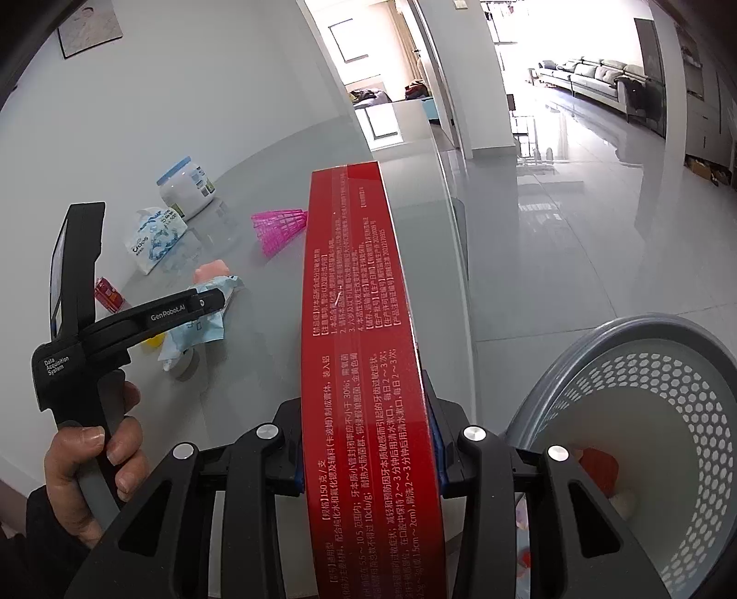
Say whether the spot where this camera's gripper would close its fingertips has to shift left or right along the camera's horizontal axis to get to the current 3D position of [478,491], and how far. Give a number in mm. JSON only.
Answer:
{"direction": "right", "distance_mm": 24}

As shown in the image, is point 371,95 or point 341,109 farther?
point 371,95

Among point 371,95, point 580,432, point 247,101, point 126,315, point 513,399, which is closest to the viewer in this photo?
point 126,315

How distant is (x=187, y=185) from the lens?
589 millimetres

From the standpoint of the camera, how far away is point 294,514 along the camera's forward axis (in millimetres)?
125

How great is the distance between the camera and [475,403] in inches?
5.39

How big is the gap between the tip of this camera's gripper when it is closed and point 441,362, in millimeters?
51

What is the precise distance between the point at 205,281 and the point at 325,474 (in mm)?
275

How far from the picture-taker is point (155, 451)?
183 mm

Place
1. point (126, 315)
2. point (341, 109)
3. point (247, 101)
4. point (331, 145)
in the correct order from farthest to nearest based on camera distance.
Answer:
point (341, 109) → point (247, 101) → point (331, 145) → point (126, 315)

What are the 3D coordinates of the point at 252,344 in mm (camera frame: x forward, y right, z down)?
(224, -99, 25)

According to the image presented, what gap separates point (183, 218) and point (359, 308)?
798mm

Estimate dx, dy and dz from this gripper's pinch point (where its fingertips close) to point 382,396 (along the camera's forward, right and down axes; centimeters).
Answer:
(-5.4, 0.2, -1.4)

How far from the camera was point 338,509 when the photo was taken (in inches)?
2.37

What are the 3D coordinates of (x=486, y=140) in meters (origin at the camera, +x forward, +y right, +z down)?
(1.813, 0.930, -1.390)

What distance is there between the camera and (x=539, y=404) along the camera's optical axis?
13.7 cm

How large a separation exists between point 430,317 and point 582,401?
175 mm

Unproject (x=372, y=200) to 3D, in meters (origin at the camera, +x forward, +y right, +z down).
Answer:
(0.115, 0.001, -0.049)

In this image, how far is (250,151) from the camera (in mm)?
1180

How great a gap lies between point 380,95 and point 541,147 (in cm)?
274.3

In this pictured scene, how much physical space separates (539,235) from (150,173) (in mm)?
1670

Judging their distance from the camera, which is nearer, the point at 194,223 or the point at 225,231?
the point at 225,231

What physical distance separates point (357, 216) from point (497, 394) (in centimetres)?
88.4

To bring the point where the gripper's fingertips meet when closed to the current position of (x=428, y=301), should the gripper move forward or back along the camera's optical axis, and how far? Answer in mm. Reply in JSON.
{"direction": "forward", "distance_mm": 62}

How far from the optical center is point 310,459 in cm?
6.8

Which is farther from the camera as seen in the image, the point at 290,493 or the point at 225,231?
the point at 225,231

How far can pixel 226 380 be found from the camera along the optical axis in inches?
8.19
